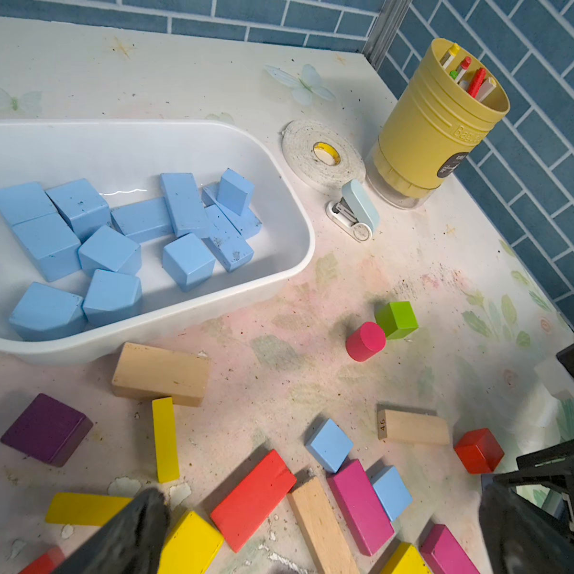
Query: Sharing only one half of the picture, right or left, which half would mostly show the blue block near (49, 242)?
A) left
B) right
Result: A)
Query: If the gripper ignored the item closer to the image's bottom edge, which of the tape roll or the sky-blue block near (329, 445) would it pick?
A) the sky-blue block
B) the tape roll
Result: B)
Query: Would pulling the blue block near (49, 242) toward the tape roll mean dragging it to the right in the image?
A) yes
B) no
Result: A)
